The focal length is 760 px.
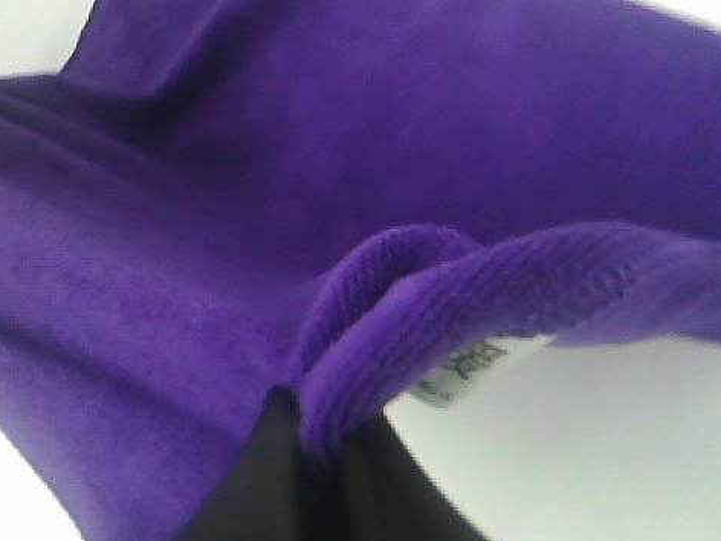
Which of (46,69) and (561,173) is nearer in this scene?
(561,173)

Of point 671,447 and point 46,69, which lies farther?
point 46,69

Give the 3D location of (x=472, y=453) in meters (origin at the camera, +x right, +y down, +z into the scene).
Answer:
(0.037, 0.061, 0.263)

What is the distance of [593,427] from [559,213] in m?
0.069

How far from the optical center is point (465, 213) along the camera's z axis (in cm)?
26.8

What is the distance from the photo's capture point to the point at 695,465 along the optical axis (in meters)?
0.240

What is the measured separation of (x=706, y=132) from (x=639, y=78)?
0.088 ft

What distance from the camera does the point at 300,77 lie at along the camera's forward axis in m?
0.293

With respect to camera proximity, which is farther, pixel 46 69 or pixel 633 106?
pixel 46 69

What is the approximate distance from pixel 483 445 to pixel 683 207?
0.100 metres

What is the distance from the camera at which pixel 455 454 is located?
26.5 cm

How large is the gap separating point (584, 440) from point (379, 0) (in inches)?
6.73

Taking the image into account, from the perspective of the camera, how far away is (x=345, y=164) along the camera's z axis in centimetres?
28.5

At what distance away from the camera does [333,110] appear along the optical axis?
288 millimetres

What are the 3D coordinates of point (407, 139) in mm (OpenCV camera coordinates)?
(17, -47, 277)

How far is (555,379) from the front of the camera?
0.259 meters

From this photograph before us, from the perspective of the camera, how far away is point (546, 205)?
0.851 feet

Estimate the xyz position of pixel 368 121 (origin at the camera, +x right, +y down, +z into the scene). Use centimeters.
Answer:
(0.3, -5.5, 28.3)

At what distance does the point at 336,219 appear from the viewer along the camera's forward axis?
0.282 meters

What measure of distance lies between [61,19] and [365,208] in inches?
7.57

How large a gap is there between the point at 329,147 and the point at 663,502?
162mm
